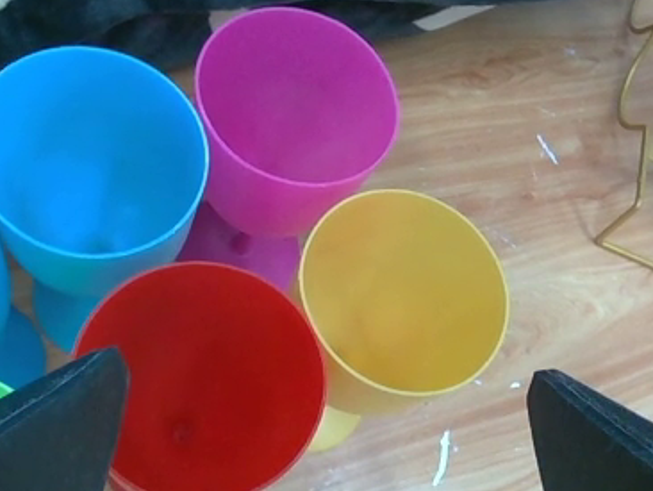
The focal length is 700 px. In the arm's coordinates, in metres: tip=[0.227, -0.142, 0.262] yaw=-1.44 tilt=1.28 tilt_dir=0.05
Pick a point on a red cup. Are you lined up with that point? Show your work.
Red cup: at (223, 407)
Going straight down, the gripper lands at: (241, 462)
Error right in the picture ≈ -0.004 m
Error up in the picture ≈ 0.029 m
Picture right, in the arm's axes = (cos(yaw), sin(yaw)) = (cos(-1.44), sin(-1.44)) = (0.130, -0.991)
Picture up, in the arm's axes = (-sin(yaw), cos(yaw)) = (0.991, 0.130)
Move = error right * picture right + error up * picture up = -0.004 * (0.130, -0.991) + 0.029 * (0.991, 0.130) = (0.028, 0.008) m
Goal = tip + move = (0.227, -0.142) + (0.028, 0.008) = (0.255, -0.134) m
Length of the move = sqrt(0.028^2 + 0.008^2) = 0.029 m
Lined up (within 0.02 m)? 0.029 >= 0.02, so no
